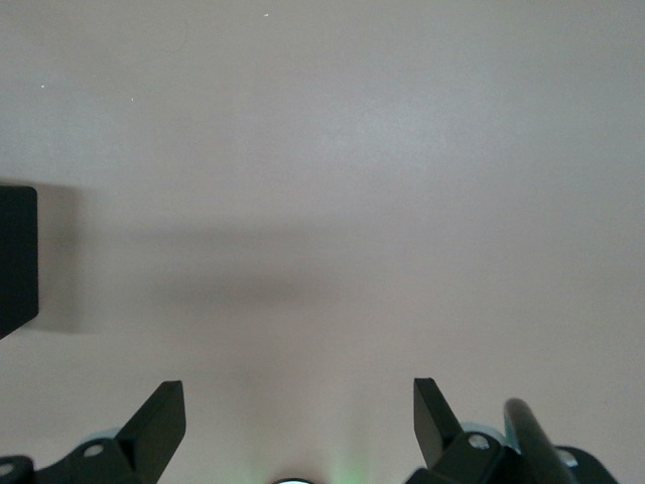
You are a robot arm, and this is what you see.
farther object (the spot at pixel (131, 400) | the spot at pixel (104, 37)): the spot at pixel (131, 400)
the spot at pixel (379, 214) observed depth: 61.8 cm
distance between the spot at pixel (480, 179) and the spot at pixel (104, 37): 61.0 cm
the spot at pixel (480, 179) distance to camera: 60.6 cm
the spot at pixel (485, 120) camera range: 58.9 cm
